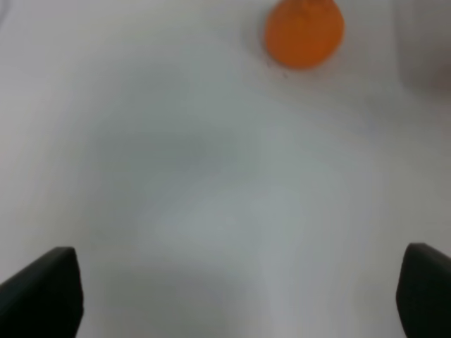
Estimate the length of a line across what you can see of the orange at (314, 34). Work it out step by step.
Physical span ≈ 8.1 cm
Edge pixels: (265, 34), (343, 34)
Span in pixels = 343 − 265 = 78 px
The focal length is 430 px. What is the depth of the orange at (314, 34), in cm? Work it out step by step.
Distance from the camera = focal length × physical span / span in pixels = 430 × 8.1 / 78 = 44.7 cm
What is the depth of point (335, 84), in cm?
45.3
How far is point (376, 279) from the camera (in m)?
0.343
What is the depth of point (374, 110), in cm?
43.3
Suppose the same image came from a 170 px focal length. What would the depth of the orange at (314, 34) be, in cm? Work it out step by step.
Distance from the camera = focal length × physical span / span in pixels = 170 × 8.1 / 78 = 17.7 cm
